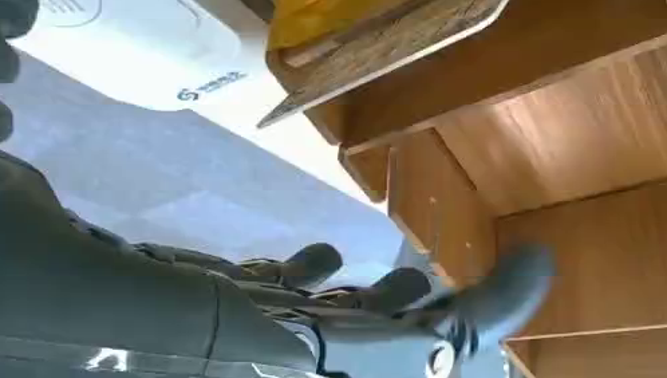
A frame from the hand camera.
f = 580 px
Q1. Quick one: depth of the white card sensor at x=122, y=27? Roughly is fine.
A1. 9 inches

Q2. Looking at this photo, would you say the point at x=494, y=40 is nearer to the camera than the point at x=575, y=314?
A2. Yep

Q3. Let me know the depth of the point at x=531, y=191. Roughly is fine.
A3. 9 inches

